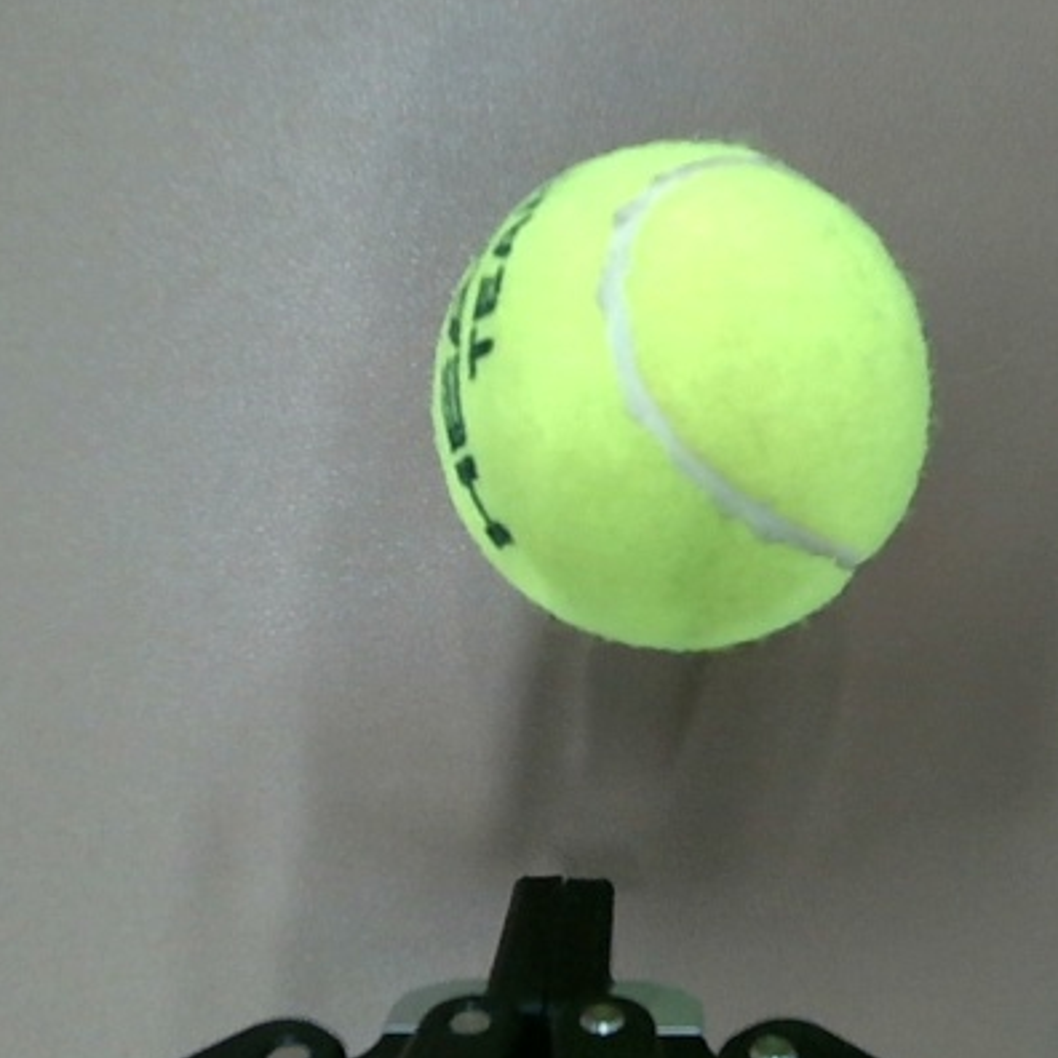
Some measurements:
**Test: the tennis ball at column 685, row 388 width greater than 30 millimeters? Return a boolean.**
true

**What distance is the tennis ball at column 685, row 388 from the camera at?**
Looks like 11.5 centimeters.

